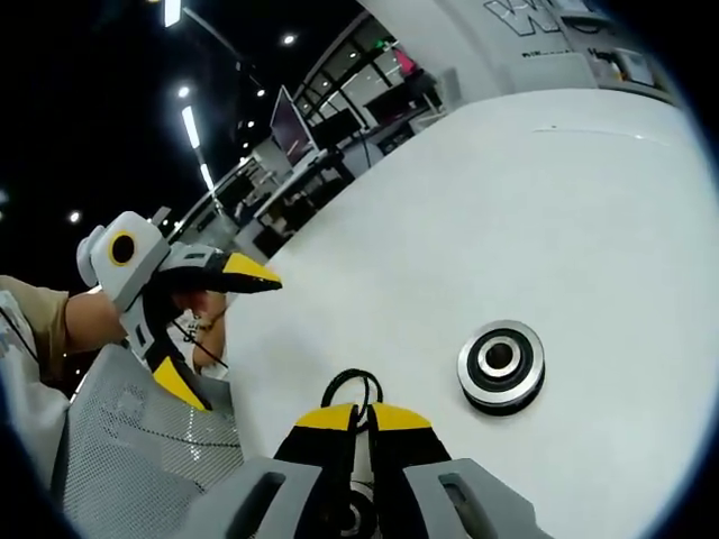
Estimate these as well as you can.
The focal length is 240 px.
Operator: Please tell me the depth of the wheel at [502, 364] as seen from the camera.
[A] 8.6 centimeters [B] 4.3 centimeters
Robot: A
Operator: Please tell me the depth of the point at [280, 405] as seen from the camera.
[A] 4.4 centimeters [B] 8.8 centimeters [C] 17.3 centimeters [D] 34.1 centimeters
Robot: C
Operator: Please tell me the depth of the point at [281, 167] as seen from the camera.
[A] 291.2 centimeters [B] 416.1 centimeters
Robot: B
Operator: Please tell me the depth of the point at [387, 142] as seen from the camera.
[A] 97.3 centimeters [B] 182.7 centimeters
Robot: B
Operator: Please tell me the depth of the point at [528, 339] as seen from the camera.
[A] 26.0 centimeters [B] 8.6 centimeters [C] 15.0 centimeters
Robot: B
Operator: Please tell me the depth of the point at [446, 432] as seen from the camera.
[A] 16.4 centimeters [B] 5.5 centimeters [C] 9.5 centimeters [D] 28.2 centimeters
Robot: C
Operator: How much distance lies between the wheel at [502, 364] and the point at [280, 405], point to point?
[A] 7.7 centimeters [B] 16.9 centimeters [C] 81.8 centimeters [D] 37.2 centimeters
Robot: B
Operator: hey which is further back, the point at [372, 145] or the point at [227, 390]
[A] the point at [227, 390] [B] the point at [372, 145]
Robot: B
